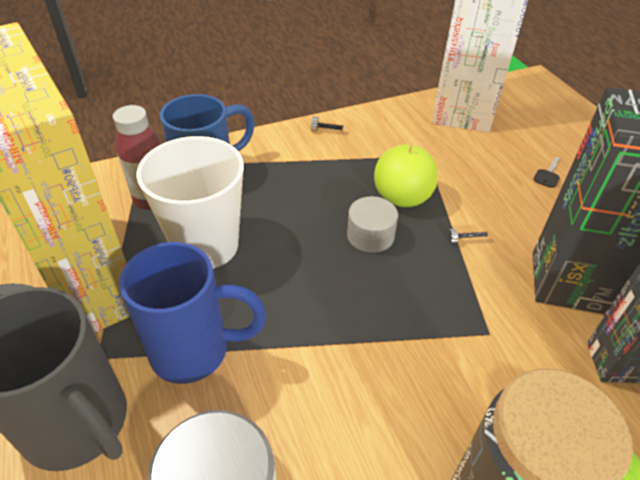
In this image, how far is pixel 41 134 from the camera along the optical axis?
34.2 centimetres

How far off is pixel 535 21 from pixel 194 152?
2833mm

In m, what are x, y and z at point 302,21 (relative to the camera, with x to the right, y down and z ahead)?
(-0.089, -1.113, 2.795)

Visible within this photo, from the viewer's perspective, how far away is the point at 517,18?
590mm

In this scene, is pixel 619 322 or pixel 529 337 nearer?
pixel 619 322

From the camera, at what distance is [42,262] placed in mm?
403

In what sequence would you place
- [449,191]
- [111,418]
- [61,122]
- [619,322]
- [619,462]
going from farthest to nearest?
[449,191]
[619,322]
[111,418]
[61,122]
[619,462]

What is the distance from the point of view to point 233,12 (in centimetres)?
285.1

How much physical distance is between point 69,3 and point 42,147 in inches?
119.30

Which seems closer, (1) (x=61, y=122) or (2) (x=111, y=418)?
(1) (x=61, y=122)

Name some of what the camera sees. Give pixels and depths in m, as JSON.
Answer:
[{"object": "mug", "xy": [189, 326], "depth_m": 0.396}, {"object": "box", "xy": [54, 187], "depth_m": 0.370}]

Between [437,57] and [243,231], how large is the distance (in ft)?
7.41

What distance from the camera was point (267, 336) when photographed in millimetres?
480

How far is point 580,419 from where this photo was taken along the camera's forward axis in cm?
28.4

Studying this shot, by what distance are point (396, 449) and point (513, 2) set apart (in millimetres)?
465

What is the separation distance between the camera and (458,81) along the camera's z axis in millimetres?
657

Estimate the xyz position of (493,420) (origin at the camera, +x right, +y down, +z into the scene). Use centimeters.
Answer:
(9.4, 9.7, 29.6)

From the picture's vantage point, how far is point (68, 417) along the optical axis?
0.36 m
